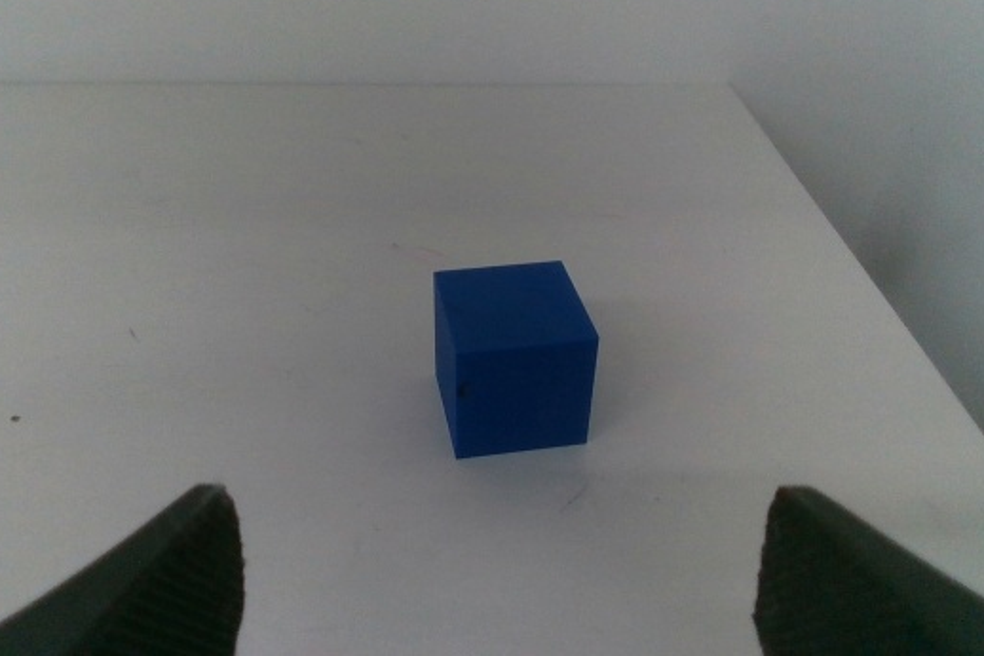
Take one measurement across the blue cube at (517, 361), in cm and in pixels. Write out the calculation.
Real size ≈ 6.8 cm
Opposite edges: (509, 266), (525, 450)
Size in pixels = sqrt((525 - 509)^2 + (450 - 266)^2) = 185 px
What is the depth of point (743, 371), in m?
0.352
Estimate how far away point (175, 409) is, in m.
0.334
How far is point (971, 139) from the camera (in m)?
0.540
